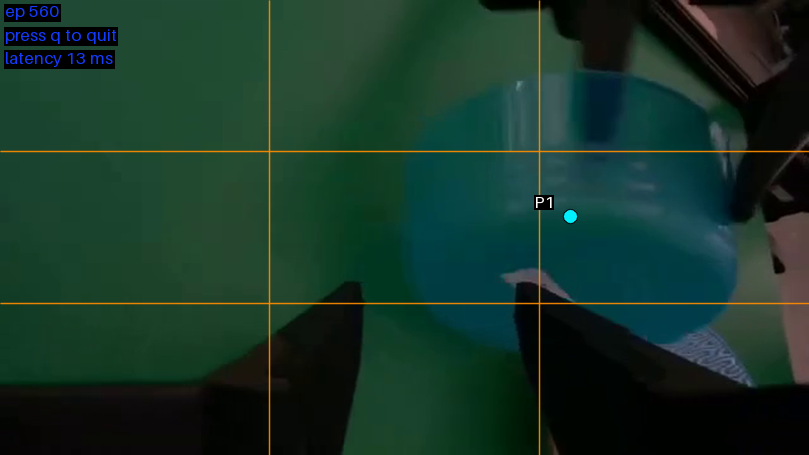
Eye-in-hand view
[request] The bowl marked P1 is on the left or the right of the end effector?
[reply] right
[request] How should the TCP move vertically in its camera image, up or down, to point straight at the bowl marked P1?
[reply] up
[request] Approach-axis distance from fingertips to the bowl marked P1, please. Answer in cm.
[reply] 0.8 cm
